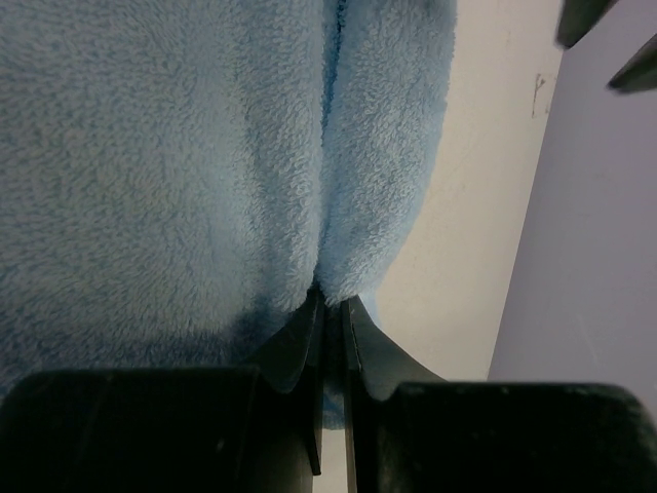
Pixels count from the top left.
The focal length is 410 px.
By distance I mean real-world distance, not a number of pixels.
Quick check: how far is pixel (360,36) from pixel (402,311)? A rough figure will do. Answer: 16 centimeters.
Need the farther of pixel (402,311) and pixel (127,303) from the camera. Answer: Pixel (402,311).
Of pixel (267,191) and pixel (0,357), which is a longer way from the camera? Answer: Pixel (267,191).
Estimate depth: pixel (632,350). A rough figure will do. Answer: 47 centimeters.
I need to know which of pixel (360,36) and pixel (559,123) is farther from the camera. Answer: Pixel (559,123).
